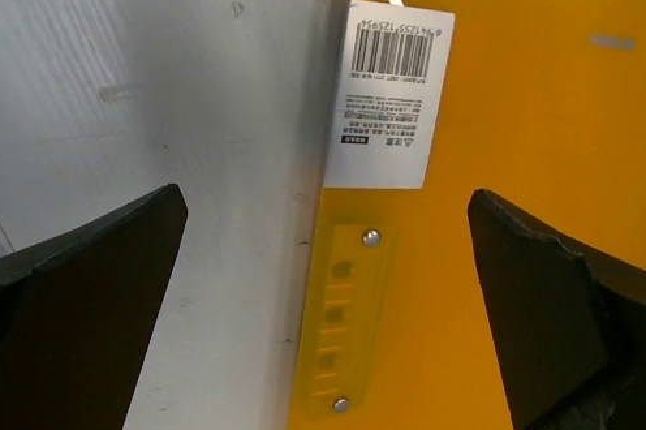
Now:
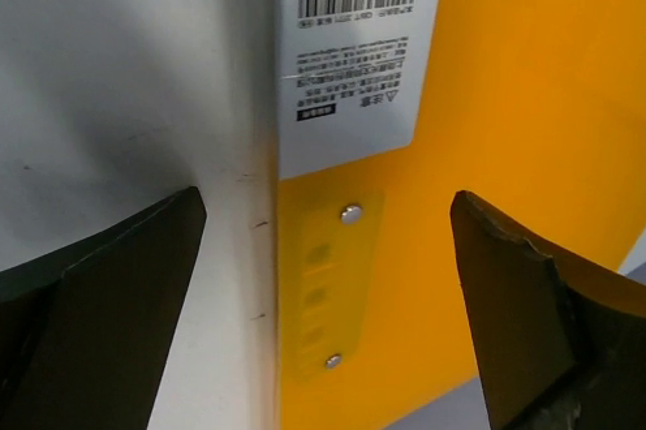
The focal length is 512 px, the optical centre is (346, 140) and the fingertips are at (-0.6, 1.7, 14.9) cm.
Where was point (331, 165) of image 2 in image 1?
[360, 186]
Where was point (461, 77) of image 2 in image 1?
[463, 146]
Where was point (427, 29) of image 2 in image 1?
[435, 99]
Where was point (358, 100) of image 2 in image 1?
[384, 139]
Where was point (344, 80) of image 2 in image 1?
[376, 120]
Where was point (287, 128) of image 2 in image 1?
[333, 147]
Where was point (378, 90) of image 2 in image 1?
[399, 135]
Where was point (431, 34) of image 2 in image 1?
[438, 105]
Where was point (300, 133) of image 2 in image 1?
[342, 153]
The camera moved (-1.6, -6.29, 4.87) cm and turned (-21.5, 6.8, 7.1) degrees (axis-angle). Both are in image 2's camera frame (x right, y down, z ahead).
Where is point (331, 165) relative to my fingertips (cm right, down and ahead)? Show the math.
Same point in image 1: (360, 186)
Lens distortion: small
Without the rotation = (360, 186) rotated by (21.5, -6.8, -7.1) degrees = (291, -9)
Parallax in y = -9 - 165 = -174 px
Pixels from centre = -9 - 140 = -149 px
Depth = (focal length · move down - pixels from centre · move ahead) / parallax = (512 · (-6.29) - (-149) · 4.87) / (-174) = (-3220.48 - (-725.63)) / (-174) = -2494.85 / (-174) = 14.3 cm
Right of the camera = (x - centre x) · depth / focal length = (331 - 346) · 14.3 / 512 = -0.4 cm
Down from the camera = (y - centre y) · depth / focal length = (165 - 140) · 14.3 / 512 = 0.7 cm
From the fingertips = (right, down, depth) - fingertips = (-0.4, 0.7, 14.3) - (-0.6, 1.7, 14.9) = (0.2, -1.0, -0.6) cm
If I closed now, would that point be between the fingertips? maybe
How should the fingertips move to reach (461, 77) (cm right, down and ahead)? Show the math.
Same point in image 1: (463, 146)
Lens distortion: small
Without the rotation = (463, 146) rotated by (21.5, -6.8, -7.1) degrees = (394, -65)
Parallax in y = -65 - 77 = -142 px
Pixels from centre = -65 - 140 = -205 px
Depth = (focal length · move down - pixels from centre · move ahead) / parallax = (512 · (-6.29) - (-205) · 4.87) / (-142) = (-3220.48 - (-998.35)) / (-142) = -2222.13 / (-142) = 15.6 cm
Right of the camera = (x - centre x) · depth / focal length = (461 - 346) · 15.6 / 512 = 3.5 cm
Down from the camera = (y - centre y) · depth / focal length = (77 - 140) · 15.6 / 512 = -1.9 cm
From the fingertips = (right, down, depth) - fingertips = (3.5, -1.9, 15.6) - (-0.6, 1.7, 14.9) = (4.1, -3.6, 0.7) cm
If I closed now, would that point be between the fingertips? no
